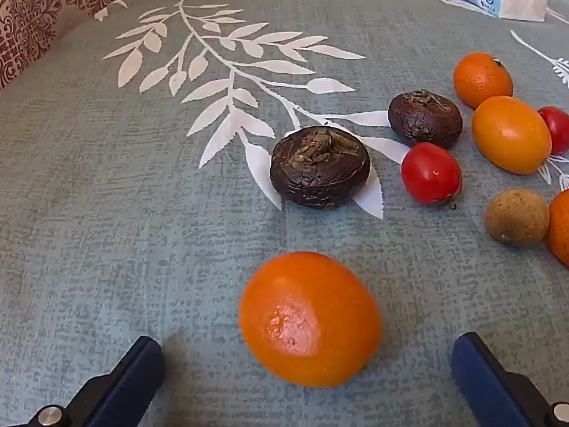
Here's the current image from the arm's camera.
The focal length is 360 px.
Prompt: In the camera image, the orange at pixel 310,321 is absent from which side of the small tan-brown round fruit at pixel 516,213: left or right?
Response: Right.

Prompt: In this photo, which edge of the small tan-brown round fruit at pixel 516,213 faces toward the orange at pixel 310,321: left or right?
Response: Left.

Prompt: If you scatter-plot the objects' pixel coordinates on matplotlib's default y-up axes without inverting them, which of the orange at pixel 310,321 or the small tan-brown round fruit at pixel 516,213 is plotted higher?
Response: The orange.

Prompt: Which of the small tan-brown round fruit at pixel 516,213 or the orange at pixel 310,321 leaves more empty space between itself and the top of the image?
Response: The orange.

